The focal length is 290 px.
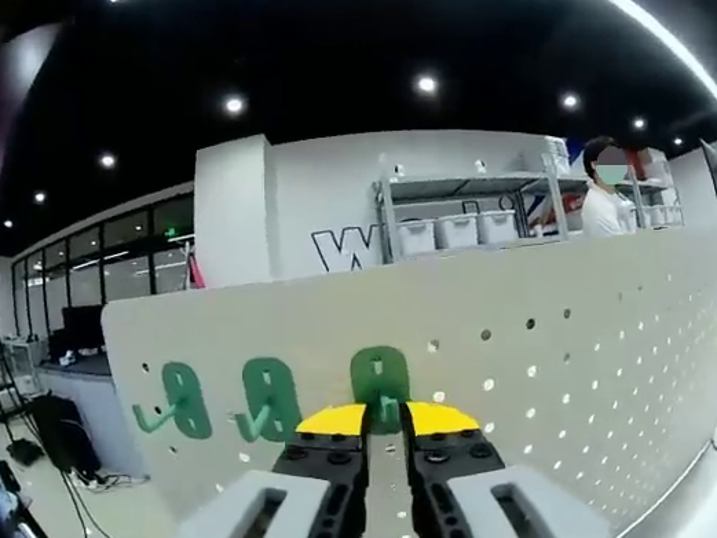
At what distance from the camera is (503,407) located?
0.12m

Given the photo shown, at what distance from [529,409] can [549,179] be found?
2.57 metres

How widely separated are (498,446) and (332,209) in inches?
101.80

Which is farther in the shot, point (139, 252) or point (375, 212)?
point (139, 252)

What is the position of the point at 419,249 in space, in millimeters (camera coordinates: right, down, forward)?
(432, -138, 2052)

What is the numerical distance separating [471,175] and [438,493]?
2.31 metres

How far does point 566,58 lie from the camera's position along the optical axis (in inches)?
65.87

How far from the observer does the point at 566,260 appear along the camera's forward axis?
4.95 inches

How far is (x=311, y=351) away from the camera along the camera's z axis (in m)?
0.12

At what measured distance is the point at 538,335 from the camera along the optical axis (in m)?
0.12

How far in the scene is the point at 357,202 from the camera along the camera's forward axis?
261.9 cm

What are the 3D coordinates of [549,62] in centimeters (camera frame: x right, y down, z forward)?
(177.7, -198.8, 179.1)

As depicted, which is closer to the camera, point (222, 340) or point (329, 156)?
point (222, 340)

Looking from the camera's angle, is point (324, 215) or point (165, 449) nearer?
point (165, 449)

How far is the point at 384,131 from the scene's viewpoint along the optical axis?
108.38 inches

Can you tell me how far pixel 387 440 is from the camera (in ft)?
0.40

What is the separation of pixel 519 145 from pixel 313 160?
229.4cm

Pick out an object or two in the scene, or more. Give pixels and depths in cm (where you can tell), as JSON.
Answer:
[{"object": "person", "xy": [604, 189]}, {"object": "white pegboard mounting plate", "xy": [553, 343], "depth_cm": 12.4}]
